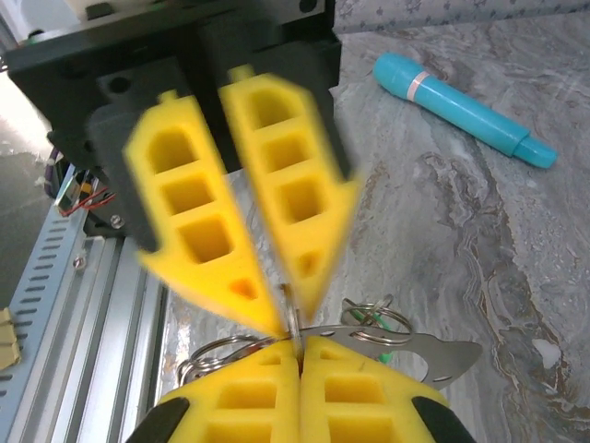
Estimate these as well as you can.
> I'd like the distance from the camera to pixel (421,254).
[A] 141.3 cm [B] 295.4 cm [C] 32.3 cm [D] 67.6 cm
C
> Camera-to-pixel (78,166) range?
[A] 6.2 cm [B] 12.0 cm
B
> Find out if pixel (269,370) is farther than 10 cm from the camera
[A] Yes [B] No
B
> Which is nearer to us in this shot, pixel (284,24) or pixel (73,293)?
[A] pixel (73,293) [B] pixel (284,24)
B
> How far off is pixel (23,277) from whoever took this picture?
[A] 7.5 cm [B] 15.6 cm [C] 32.7 cm [D] 68.6 cm
C
> camera to pixel (512,202) distance pls
[A] 100.4 cm [B] 35.5 cm [C] 168.9 cm [D] 59.7 cm
B
